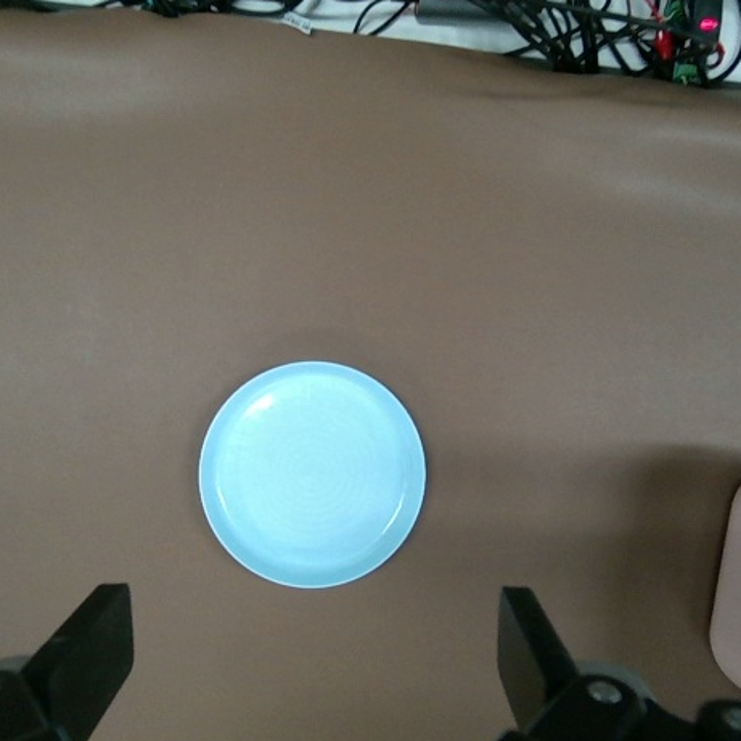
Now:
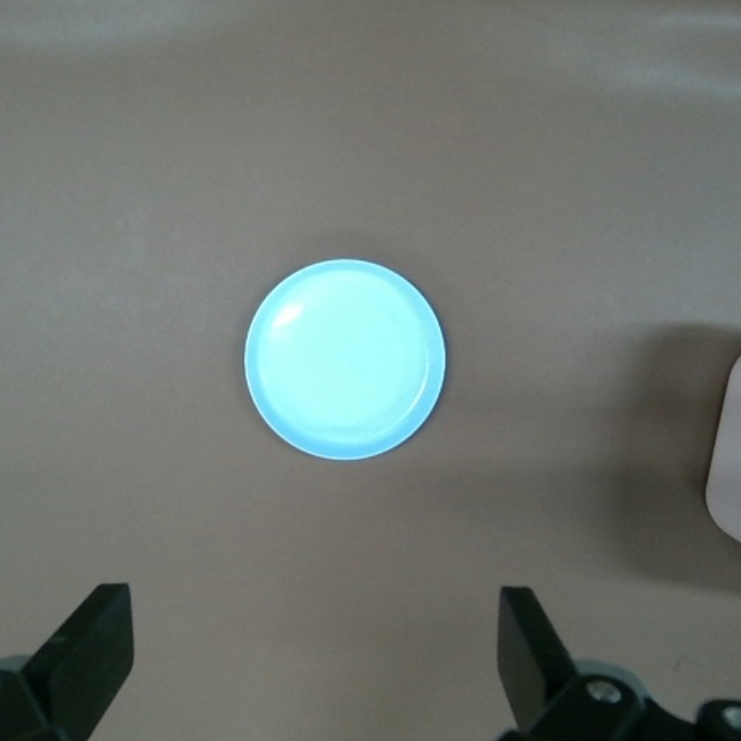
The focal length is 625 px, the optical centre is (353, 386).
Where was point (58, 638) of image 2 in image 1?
on the gripper
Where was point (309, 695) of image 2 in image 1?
out of view
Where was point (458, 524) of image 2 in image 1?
[434, 664]
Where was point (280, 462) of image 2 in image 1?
[233, 585]
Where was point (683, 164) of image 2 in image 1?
[679, 276]
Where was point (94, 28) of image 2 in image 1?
[58, 100]
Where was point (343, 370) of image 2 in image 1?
[310, 483]
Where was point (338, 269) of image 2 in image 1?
[310, 371]
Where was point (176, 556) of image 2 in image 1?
hidden
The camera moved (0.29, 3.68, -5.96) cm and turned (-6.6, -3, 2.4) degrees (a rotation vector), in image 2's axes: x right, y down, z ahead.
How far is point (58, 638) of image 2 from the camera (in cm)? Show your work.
Same point in image 1: it moves with the camera, so can't triangulate
Depth by eye: about 12.2 cm
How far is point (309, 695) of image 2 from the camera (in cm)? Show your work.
Same point in image 1: out of view, so can't triangulate
Depth by eye: about 62.2 cm
